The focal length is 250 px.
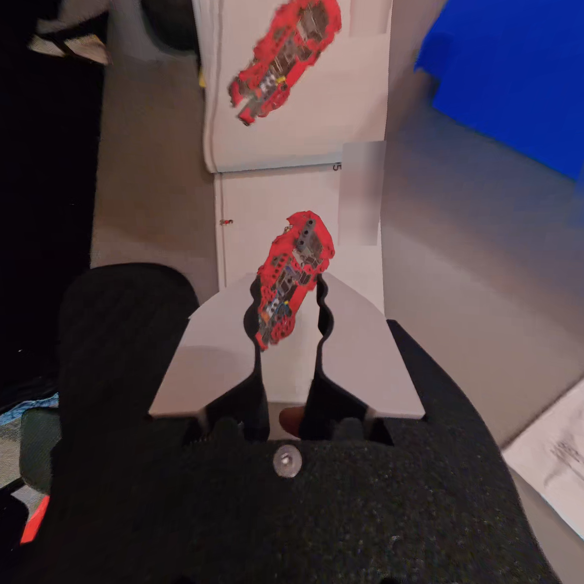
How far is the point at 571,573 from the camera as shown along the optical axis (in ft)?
0.518

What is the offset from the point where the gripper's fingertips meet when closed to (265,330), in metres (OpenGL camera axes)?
(-0.019, -0.040, -0.049)

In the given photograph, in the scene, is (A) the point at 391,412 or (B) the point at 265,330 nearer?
(A) the point at 391,412

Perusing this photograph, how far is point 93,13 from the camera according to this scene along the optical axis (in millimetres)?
206

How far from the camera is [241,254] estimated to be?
19.6cm

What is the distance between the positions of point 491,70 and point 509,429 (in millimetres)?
214

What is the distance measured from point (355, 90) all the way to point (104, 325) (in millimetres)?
264

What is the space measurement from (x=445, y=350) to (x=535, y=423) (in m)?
0.069

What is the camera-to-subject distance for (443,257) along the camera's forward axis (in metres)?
0.171

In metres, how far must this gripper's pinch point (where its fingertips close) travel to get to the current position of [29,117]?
0.230

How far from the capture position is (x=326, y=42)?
18.2 cm

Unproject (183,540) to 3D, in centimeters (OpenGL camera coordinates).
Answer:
(-1.8, -4.1, -4.0)

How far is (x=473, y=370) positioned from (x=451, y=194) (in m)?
0.122

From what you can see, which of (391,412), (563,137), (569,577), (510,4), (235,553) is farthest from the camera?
(569,577)

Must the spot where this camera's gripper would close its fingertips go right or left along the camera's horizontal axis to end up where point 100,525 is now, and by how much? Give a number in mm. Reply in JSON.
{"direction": "left", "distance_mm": 31}

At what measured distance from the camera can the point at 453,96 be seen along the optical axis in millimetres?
153

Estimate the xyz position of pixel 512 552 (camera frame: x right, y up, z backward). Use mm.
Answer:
(37, -44, -41)

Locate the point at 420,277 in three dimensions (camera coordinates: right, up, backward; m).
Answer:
(0.091, 0.010, -0.174)

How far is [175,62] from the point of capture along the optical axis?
20.6 centimetres

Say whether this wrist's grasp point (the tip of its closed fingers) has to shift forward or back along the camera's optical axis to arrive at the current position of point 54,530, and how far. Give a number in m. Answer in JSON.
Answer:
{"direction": "back", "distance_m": 0.100}

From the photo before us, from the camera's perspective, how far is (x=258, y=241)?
19.4 cm

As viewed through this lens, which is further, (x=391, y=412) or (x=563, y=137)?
(x=563, y=137)

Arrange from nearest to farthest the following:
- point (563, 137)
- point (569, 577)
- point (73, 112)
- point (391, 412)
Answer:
point (391, 412)
point (563, 137)
point (569, 577)
point (73, 112)

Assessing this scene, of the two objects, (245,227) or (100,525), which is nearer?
(100,525)

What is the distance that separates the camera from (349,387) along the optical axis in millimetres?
68

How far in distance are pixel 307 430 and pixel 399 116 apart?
9.48 inches
